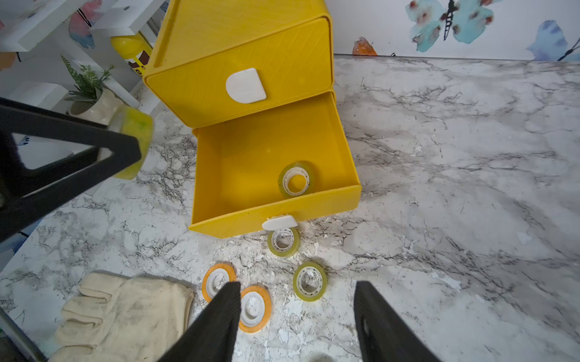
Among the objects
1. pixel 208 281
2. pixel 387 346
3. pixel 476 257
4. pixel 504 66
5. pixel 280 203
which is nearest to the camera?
pixel 387 346

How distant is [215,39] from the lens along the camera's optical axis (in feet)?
0.65

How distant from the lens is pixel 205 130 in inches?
11.21

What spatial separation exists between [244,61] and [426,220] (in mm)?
304

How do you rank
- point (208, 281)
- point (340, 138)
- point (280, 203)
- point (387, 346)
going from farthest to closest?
point (208, 281) > point (340, 138) > point (280, 203) > point (387, 346)

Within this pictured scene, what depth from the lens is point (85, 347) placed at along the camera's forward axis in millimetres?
315

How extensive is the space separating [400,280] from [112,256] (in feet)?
1.64

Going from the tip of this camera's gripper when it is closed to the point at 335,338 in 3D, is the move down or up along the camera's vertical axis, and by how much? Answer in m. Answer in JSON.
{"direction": "down", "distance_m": 0.138}

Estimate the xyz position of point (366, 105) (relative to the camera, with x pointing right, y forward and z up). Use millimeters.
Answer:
(149, 405, 138)

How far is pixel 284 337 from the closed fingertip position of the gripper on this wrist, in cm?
22.8

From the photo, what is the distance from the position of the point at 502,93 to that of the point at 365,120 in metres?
0.23

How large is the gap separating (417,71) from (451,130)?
0.483ft

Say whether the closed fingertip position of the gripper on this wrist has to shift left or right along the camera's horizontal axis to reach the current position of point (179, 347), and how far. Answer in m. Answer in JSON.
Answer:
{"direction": "left", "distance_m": 0.033}

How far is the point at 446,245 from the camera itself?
0.27 meters

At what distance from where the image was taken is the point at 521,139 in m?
0.31

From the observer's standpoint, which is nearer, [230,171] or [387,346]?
[387,346]

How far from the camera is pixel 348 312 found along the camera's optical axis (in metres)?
0.27

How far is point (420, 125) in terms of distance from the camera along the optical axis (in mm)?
359

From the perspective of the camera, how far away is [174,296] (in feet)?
1.03

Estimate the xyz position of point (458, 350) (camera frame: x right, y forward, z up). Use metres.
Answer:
(0.188, 0.228, -0.179)

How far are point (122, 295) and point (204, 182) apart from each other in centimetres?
25.8

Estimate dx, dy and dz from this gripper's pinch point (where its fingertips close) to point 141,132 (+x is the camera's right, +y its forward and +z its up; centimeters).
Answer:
(-9.7, 3.5, 7.9)

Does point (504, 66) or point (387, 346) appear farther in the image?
point (504, 66)

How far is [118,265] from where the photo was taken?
37.5cm

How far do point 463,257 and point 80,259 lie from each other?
0.66m

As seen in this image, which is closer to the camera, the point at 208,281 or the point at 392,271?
the point at 392,271

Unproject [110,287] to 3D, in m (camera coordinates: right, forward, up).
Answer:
(-0.313, 0.350, -0.174)
